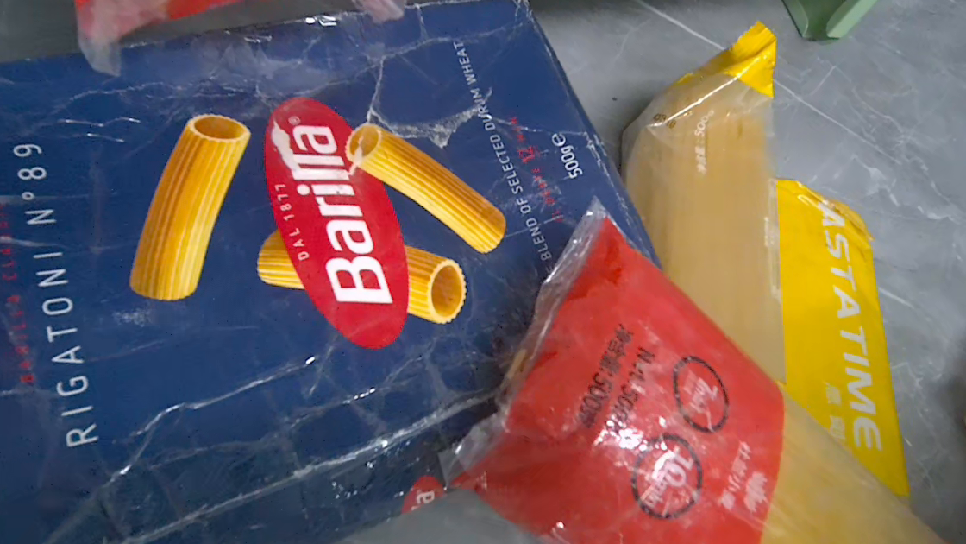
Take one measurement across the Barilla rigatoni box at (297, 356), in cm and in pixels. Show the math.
True size ≈ 15.4 cm
Edges: (249, 30), (325, 543)
Apparent size = √((325 - 249)² + (543 - 30)²) = 519 px
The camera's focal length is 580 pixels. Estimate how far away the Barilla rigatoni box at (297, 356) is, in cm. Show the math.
Distance from the camera = focal length · true size / apparent size = 580 · 15.4 / 519 = 17.2 cm
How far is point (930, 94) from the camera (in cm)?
39.6
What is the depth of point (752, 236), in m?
0.244
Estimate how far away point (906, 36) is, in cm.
41.7
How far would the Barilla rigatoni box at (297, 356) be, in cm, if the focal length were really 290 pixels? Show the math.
Distance from the camera = focal length · true size / apparent size = 290 · 15.4 / 519 = 8.6 cm
